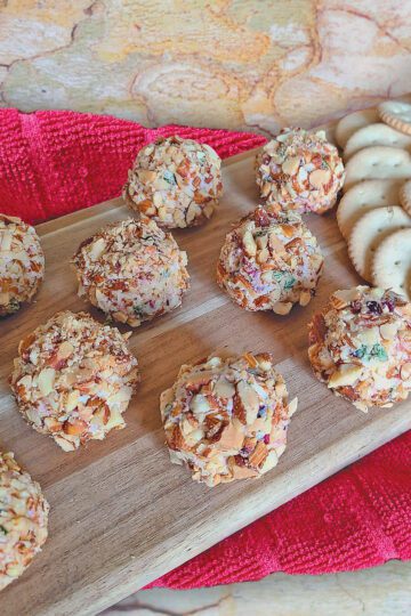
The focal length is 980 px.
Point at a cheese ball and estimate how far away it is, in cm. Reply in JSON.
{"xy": [74, 379], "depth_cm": 31.9}
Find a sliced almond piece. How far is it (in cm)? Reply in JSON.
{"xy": [249, 400], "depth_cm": 31.2}
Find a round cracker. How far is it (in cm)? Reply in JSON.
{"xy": [365, 201], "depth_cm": 39.5}
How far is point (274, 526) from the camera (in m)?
0.348
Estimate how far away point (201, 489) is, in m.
0.322
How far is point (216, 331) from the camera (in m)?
0.360
